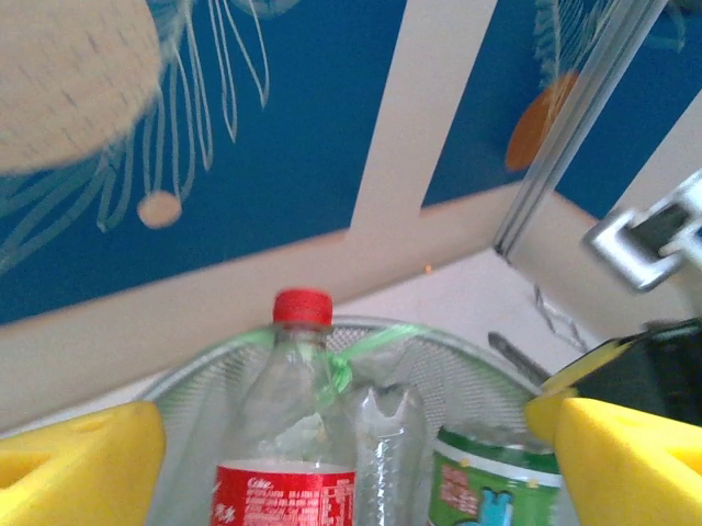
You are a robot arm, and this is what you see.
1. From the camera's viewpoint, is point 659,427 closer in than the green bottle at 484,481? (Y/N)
Y
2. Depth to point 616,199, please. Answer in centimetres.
67.0 centimetres, roughly.
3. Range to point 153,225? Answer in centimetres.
38.2 centimetres.
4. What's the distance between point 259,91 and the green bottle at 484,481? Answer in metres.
Straight line: 0.322 metres.
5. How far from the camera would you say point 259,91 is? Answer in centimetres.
I'd say 35.6 centimetres.
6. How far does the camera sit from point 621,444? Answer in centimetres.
The camera is 7.2 centimetres from point 621,444.
